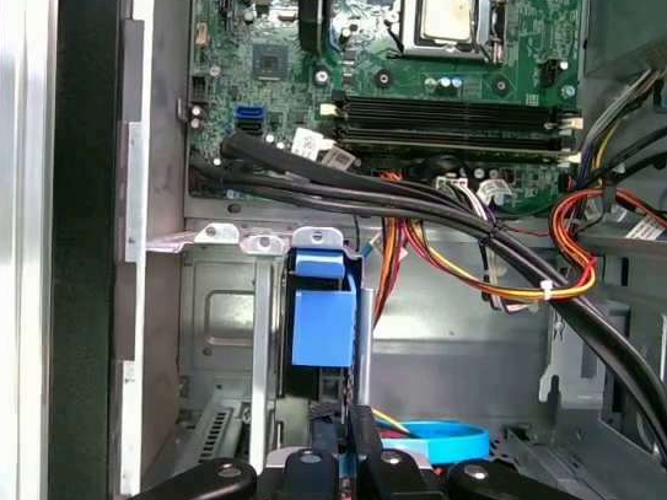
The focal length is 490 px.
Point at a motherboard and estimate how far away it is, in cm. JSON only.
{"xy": [412, 54], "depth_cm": 29.9}
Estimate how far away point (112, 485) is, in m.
0.15
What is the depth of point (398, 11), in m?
0.30
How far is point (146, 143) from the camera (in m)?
0.15
